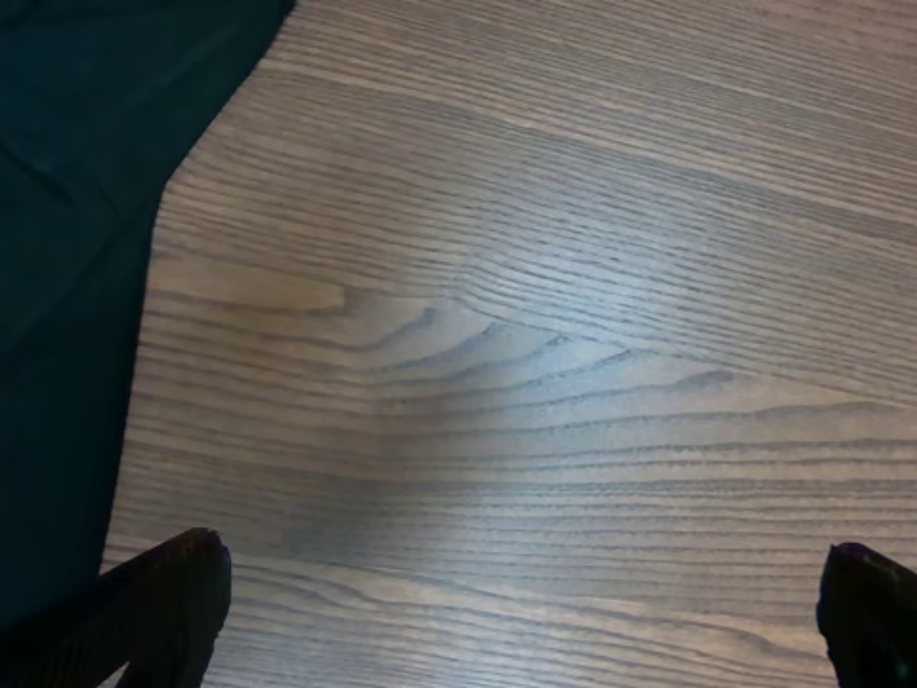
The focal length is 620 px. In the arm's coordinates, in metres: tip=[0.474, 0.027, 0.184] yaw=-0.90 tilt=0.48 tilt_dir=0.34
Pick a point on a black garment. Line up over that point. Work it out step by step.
Black garment: at (75, 88)
Where the gripper would land: (456, 415)
Error right in the image: about -0.154 m
Error up in the image: about 0.134 m
Image right, in the arm's axes = (cos(yaw), sin(yaw)) = (cos(-0.90), sin(-0.90)) = (0.622, -0.783)
Image up, in the arm's axes = (-sin(yaw), cos(yaw)) = (0.783, 0.622)
Move = error right * image right + error up * image up = -0.154 * (0.622, -0.783) + 0.134 * (0.783, 0.622) = (0.009, 0.204) m
Target = tip + move = (0.474, 0.027) + (0.009, 0.204) = (0.483, 0.231) m
Length of the move = sqrt(0.009^2 + 0.204^2) = 0.204 m
Lined up before the move (within 0.02 m)? 0.204 >= 0.02, so no
